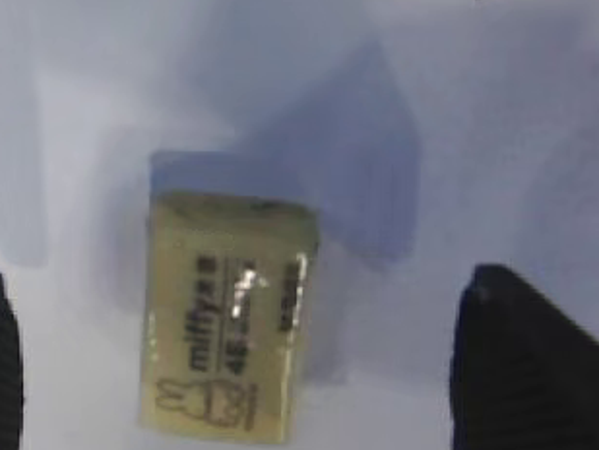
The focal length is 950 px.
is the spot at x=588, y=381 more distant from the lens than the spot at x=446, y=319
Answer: no
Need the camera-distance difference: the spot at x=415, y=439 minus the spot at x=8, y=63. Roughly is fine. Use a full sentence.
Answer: The depth gap between the spot at x=8, y=63 and the farther spot at x=415, y=439 is 28 mm.
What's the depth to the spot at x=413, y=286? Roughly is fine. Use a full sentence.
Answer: The picture puts the spot at x=413, y=286 at a depth of 137 mm.
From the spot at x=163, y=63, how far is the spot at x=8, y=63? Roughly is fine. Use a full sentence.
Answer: Measured in 3D, the distance from the spot at x=163, y=63 to the spot at x=8, y=63 is 21 mm.
